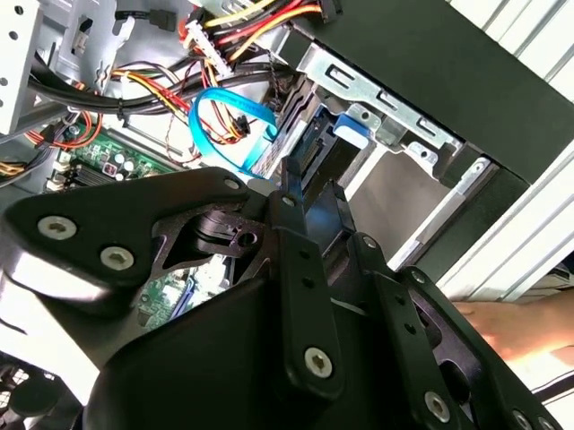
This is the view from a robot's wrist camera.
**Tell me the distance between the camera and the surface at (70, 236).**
Around 66 millimeters.

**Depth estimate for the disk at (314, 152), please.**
Around 176 millimeters.

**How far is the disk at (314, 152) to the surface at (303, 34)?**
Around 56 millimeters.

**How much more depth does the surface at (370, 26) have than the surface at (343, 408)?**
Around 66 millimeters.

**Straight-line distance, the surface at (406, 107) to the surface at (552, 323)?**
Around 393 millimeters.

